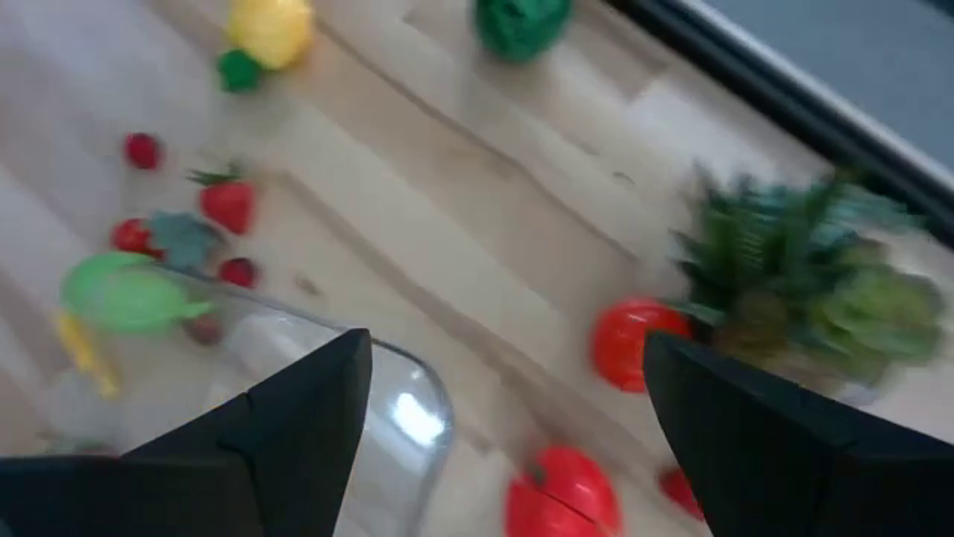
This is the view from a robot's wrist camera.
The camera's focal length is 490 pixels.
If someone said the red toy fruit at (637, 315) is to the right of the small strawberry at (227, 196) in this photo, would they be wrong?
1: yes
2: no
Answer:
2
If a robot used the red toy fruit at (637, 315)'s position as its estimate of where the small strawberry at (227, 196) is, which way would that estimate be off in the image, right or left?
1: right
2: left
Answer:
1
